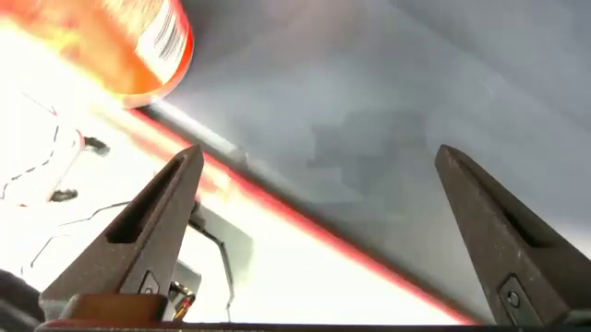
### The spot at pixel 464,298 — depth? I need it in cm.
About 16.5 centimeters

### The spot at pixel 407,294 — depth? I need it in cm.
About 16.6 centimeters

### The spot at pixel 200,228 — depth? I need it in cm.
About 17.8 centimeters

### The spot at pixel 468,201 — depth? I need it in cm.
About 10.1 centimeters

